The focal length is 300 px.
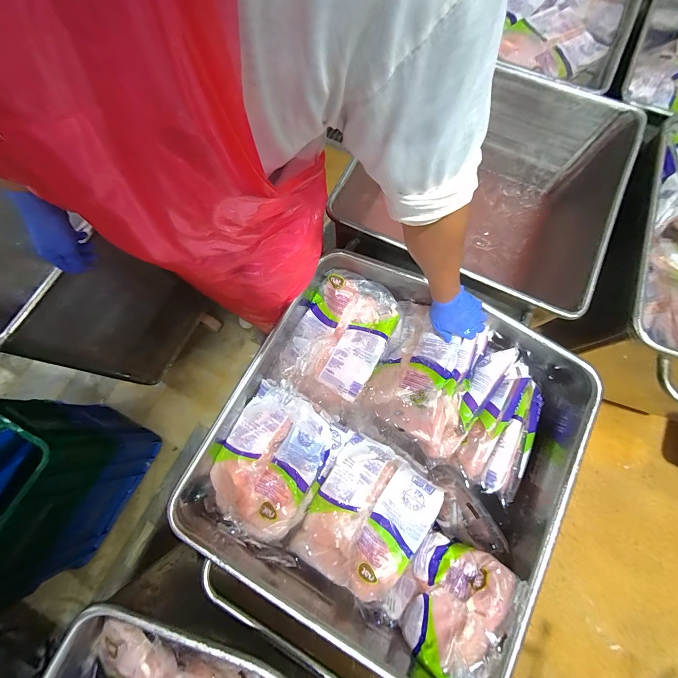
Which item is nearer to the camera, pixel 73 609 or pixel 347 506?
pixel 347 506

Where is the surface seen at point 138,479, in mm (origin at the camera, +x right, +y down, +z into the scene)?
(-804, 563, 1218)

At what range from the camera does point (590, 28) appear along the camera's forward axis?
3.244 feet

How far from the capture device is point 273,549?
62.4 cm

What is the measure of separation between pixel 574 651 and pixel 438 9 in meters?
1.698

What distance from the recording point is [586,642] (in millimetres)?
1047

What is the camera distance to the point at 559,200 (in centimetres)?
108.1

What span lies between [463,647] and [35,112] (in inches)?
33.65

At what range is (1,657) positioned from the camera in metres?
0.925

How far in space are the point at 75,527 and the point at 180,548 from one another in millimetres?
553

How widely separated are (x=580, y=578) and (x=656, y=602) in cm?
26.9

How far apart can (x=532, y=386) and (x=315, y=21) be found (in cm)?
76.5

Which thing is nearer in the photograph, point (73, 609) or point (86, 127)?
point (86, 127)

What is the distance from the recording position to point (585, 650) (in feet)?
3.411

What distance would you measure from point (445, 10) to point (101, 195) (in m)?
0.241

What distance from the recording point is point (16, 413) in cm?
84.9

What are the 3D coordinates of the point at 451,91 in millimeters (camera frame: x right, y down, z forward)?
(72, -158, 194)

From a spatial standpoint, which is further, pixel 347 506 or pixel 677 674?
pixel 677 674

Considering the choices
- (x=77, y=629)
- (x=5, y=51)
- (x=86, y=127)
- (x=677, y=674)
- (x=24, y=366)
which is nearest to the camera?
(x=5, y=51)

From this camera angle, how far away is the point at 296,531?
685 millimetres

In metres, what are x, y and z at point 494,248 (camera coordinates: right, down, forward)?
(0.543, -0.316, 1.060)

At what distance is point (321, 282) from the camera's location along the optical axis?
30.53 inches

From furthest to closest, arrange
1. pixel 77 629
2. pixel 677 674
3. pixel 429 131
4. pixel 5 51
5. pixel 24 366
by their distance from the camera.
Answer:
pixel 24 366
pixel 677 674
pixel 77 629
pixel 429 131
pixel 5 51
